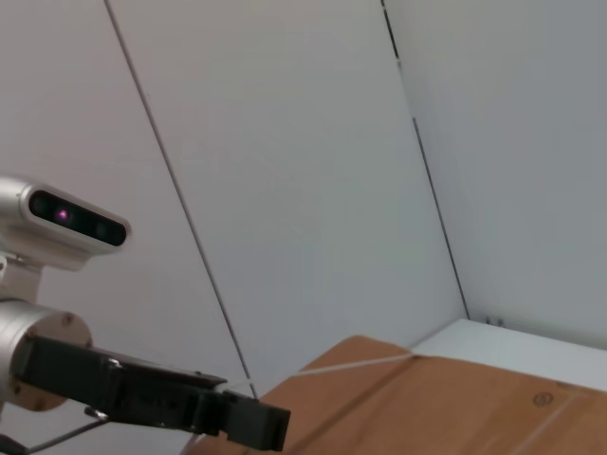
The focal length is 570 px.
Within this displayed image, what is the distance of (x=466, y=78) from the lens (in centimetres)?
83.9

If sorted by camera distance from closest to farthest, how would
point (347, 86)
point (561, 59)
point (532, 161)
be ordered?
point (561, 59), point (532, 161), point (347, 86)

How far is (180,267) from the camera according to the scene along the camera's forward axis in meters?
0.814

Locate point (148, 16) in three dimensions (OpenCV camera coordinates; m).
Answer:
(-0.212, -0.279, 0.760)

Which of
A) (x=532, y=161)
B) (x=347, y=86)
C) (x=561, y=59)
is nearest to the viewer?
(x=561, y=59)

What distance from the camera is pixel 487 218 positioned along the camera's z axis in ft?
2.969

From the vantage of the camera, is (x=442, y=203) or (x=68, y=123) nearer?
(x=68, y=123)

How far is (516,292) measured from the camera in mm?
911

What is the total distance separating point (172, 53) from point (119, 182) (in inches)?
7.40

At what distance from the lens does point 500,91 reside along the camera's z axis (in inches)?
31.25

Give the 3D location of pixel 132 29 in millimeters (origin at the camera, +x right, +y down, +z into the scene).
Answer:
(-230, -259, 752)

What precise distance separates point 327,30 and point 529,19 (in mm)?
300

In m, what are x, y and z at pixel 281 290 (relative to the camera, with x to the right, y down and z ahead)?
(-0.044, 0.096, 0.887)

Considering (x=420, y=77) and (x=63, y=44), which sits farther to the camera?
(x=420, y=77)

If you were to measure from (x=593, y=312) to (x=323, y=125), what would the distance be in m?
0.468

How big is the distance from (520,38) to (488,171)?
0.202 m

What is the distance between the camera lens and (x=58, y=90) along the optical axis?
0.716 meters

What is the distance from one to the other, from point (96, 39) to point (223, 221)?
0.289 metres

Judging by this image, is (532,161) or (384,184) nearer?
(532,161)

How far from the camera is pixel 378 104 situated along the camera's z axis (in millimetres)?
935

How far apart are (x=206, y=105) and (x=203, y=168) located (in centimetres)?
8.7

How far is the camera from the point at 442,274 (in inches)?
40.15

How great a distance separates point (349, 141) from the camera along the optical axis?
917 millimetres
